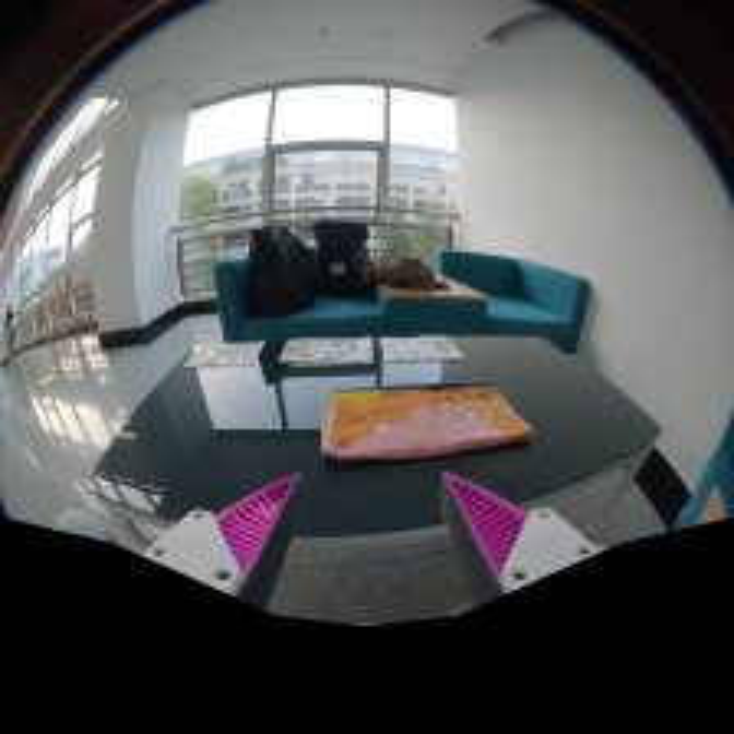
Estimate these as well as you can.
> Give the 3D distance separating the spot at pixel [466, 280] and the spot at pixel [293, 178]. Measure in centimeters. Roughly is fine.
I'd say 231 centimeters.
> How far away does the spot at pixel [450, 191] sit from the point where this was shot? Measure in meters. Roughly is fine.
2.77 meters or so.
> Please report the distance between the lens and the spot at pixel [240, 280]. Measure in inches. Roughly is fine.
About 43 inches.
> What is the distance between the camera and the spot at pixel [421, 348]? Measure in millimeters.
The spot at pixel [421, 348] sits about 773 millimeters away.
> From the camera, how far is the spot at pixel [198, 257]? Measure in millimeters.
Looks like 2766 millimeters.
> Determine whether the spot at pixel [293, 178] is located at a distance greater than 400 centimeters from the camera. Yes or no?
No.
